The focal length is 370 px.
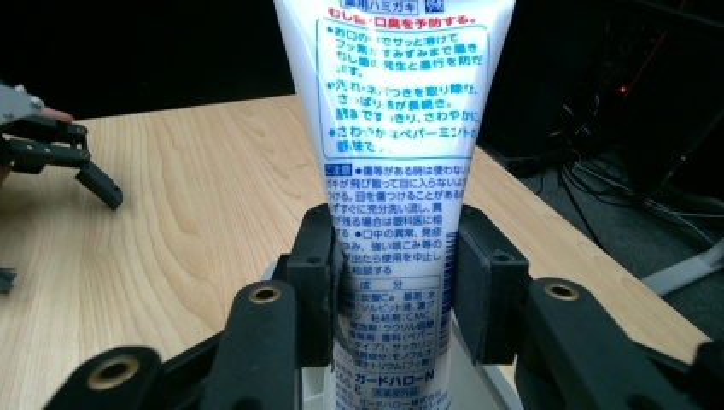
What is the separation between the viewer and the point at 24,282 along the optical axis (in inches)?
10.40

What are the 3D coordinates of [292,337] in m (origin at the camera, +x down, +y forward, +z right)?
(0.021, 0.057, -0.011)

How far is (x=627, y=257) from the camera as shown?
4.348ft

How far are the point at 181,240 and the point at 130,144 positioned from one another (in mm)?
161

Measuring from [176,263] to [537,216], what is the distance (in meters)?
0.347

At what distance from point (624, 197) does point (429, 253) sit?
1868 mm

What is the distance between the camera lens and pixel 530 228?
0.374 m

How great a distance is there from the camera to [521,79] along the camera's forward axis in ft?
4.860

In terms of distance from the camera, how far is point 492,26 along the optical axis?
7.5cm

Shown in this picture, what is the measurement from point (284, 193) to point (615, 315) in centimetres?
31.2

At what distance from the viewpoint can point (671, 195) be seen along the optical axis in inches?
63.19

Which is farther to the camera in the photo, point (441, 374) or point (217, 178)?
point (217, 178)

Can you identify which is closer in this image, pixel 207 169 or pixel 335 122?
pixel 335 122

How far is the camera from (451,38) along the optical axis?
0.247ft

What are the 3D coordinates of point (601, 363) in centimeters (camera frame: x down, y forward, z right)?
(2.3, 5.2, 3.4)

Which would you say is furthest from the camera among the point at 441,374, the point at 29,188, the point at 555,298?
the point at 29,188

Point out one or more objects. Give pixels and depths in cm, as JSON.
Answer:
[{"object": "tube", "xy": [393, 161], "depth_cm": 7.8}]

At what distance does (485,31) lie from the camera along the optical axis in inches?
2.97
